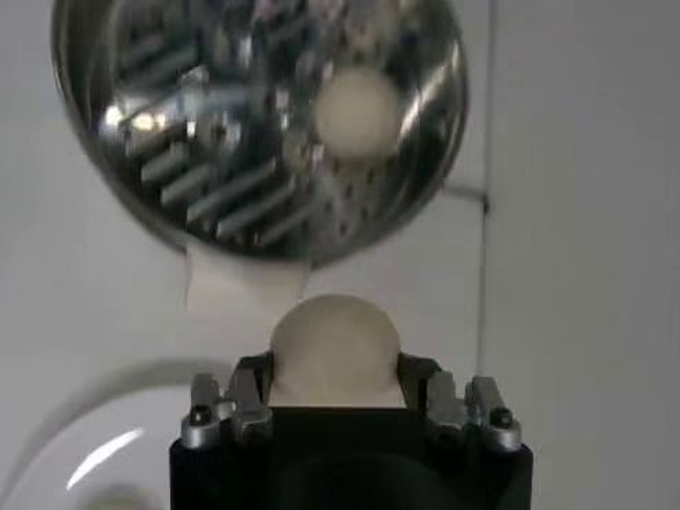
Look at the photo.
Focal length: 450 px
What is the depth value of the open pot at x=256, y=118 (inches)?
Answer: 15.8
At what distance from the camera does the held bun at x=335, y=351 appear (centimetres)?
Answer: 22.3
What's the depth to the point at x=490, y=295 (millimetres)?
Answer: 613
